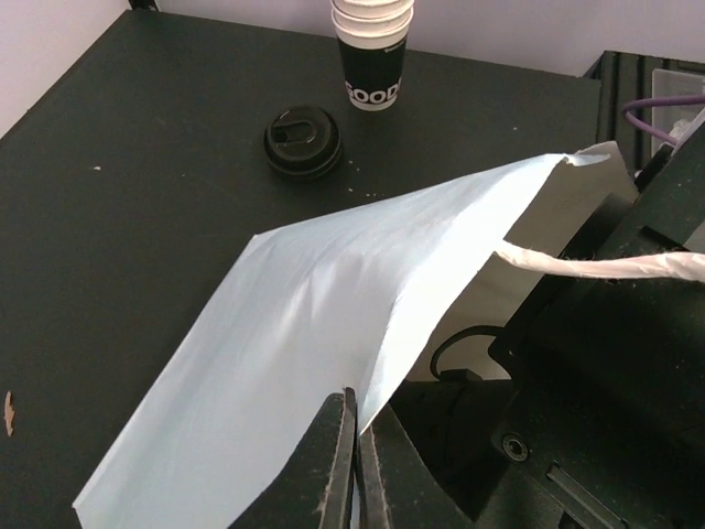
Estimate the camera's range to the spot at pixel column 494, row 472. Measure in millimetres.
~103 millimetres

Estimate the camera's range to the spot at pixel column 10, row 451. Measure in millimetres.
~361 millimetres

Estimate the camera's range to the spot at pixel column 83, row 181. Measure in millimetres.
~506 millimetres

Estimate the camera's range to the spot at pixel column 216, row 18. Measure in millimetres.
~713 millimetres

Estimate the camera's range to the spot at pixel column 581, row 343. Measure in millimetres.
~107 millimetres

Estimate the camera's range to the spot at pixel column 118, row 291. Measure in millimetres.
~431 millimetres

